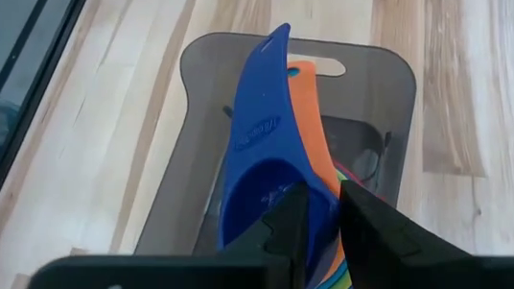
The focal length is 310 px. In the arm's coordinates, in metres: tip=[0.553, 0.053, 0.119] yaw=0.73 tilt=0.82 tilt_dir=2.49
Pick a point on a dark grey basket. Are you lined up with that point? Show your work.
Dark grey basket: pixel (387, 72)
Where the gripper would land if lowered straight down: (344, 240)
Error right in the image ≈ 0.042 m
Error up in the image ≈ 0.128 m
Image right, in the arm's axes = (cos(yaw), sin(yaw)) = (cos(0.73), sin(0.73)) = (0.745, 0.667)
Image up, in the arm's axes = (-sin(yaw), cos(yaw)) = (-0.667, 0.745)
Move = error right · image right + error up · image up = 0.042 · (0.745, 0.667) + 0.128 · (-0.667, 0.745) = (-0.054, 0.123) m
New position = tip + move = (0.553, 0.053) + (-0.054, 0.123) = (0.499, 0.176) m
Distance to move = √((-0.054)² + 0.123²) = 0.134 m
Lined up (within 0.02 m)? 0.134 ≥ 0.02, so no
